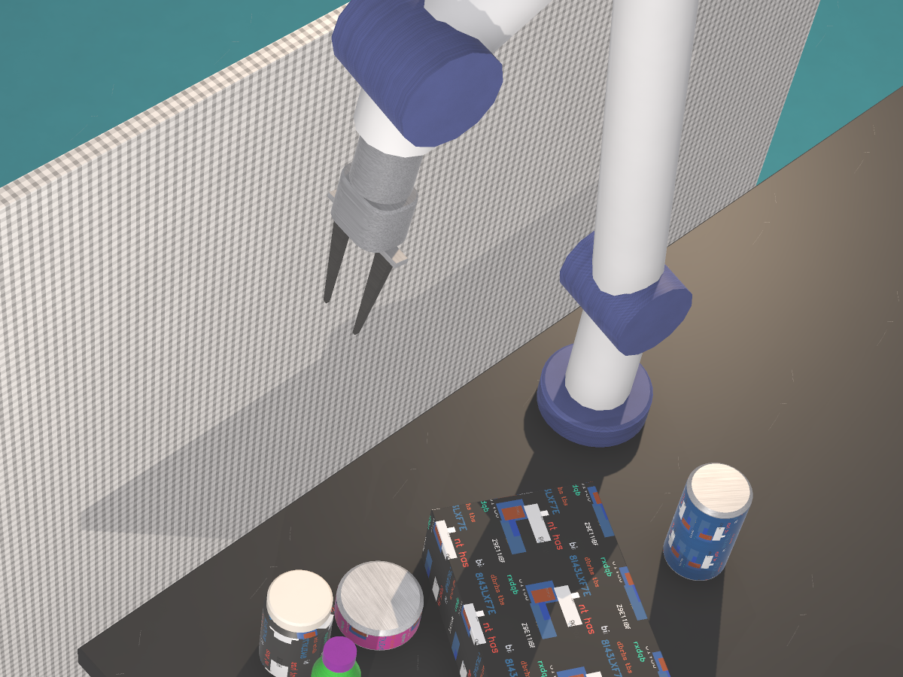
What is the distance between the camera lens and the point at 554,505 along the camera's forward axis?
2.034 meters

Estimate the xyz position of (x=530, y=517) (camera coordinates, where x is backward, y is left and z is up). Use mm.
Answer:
(-2021, -77, -174)

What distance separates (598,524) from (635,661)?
6.04 inches

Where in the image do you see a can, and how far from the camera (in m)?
(378, 605), 1.995 m

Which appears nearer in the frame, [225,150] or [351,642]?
[351,642]

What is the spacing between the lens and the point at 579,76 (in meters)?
2.426

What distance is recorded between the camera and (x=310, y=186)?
2146 millimetres

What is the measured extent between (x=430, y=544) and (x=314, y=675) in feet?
0.730

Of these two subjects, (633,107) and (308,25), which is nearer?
(633,107)

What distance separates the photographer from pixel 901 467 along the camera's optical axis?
2.225 metres

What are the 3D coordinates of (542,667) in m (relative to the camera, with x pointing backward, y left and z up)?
(-1.917, -0.084, -0.305)

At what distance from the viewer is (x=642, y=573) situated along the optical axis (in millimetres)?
2099

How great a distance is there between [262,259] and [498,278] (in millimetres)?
529

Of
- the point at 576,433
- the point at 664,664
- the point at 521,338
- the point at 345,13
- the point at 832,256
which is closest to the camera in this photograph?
the point at 345,13

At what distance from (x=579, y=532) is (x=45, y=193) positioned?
1.995ft

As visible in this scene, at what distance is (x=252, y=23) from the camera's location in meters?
3.446

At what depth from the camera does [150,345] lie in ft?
6.965

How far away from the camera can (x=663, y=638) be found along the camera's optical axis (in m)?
2.054
